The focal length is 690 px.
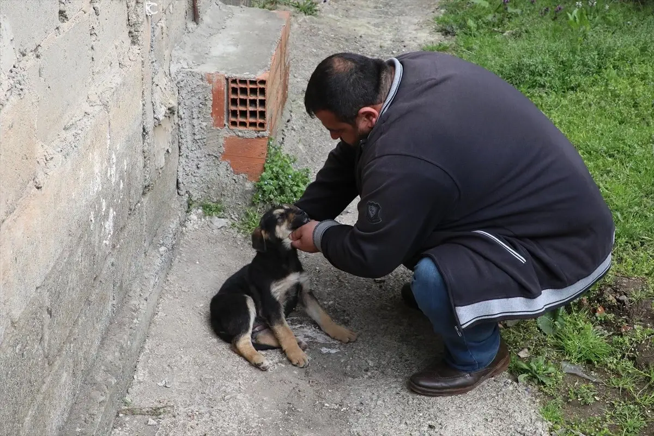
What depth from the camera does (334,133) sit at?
10.9ft

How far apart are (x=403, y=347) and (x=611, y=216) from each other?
1341 mm

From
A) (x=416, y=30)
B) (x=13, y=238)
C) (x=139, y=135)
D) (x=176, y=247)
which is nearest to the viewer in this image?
(x=13, y=238)

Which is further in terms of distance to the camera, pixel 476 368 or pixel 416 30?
pixel 416 30

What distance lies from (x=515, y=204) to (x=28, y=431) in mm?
2255

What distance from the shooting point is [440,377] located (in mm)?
3592

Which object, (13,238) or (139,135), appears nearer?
(13,238)

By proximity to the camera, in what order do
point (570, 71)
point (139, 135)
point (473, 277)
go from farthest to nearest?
point (570, 71) > point (139, 135) > point (473, 277)

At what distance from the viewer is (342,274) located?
4.62 meters

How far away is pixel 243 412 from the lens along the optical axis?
11.2 ft

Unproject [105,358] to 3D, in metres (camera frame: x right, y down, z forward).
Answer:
(-1.05, 0.67, 3.29)

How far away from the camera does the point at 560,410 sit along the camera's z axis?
353cm

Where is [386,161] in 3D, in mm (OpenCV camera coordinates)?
(257, -245, 3006)

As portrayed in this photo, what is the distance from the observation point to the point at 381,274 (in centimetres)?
331

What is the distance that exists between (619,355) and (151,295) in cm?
265

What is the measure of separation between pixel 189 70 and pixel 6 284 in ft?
8.54

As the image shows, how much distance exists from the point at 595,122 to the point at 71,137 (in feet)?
15.9

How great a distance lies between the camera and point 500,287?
321 centimetres

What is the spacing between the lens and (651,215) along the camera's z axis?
4891mm

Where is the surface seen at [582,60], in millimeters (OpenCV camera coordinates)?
(2633, -1627, 7121)

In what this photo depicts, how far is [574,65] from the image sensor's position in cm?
705

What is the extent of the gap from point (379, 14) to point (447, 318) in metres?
6.63

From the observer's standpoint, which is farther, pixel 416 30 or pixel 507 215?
pixel 416 30
